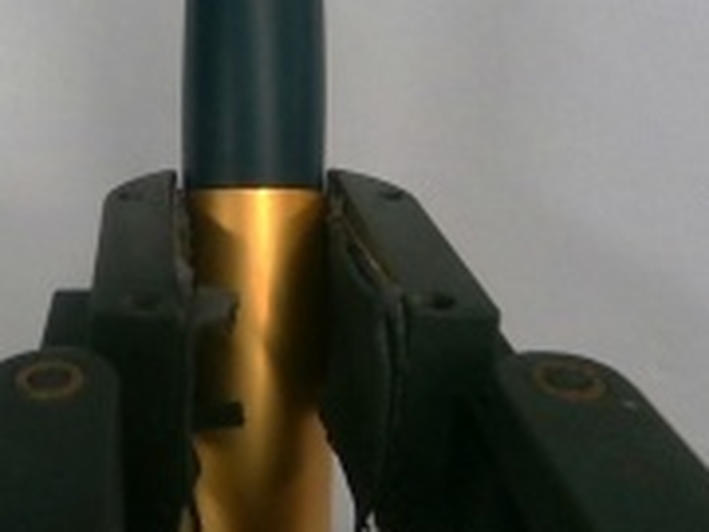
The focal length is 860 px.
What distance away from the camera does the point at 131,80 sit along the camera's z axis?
6.34 inches

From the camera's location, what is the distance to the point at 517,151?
16.6 centimetres

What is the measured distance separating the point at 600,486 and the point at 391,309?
2.3cm

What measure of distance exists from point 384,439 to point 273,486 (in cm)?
1.9

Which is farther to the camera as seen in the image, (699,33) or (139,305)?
(699,33)

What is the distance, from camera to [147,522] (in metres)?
0.076

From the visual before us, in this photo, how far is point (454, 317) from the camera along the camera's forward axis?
0.257 feet

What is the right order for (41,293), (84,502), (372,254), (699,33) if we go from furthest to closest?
(699,33), (41,293), (372,254), (84,502)

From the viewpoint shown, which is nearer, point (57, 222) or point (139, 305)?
point (139, 305)

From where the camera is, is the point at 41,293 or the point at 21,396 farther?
the point at 41,293

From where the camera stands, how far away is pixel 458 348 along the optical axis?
0.259ft

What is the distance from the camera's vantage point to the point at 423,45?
16.8cm

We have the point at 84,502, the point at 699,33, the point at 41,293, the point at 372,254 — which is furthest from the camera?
the point at 699,33

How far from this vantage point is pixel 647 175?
0.167 meters

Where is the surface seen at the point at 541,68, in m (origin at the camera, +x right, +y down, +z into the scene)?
(0.034, -0.037, 0.169)

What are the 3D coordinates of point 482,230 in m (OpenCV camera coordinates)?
(0.022, -0.007, 0.162)

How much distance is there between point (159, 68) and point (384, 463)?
10.7 centimetres

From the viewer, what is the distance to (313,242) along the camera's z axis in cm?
9.6

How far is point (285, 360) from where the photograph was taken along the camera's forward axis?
0.093 m

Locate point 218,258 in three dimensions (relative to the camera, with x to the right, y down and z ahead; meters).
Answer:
(-0.015, -0.001, 0.092)

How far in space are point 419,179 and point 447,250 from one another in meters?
0.075

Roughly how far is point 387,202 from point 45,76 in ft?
0.306
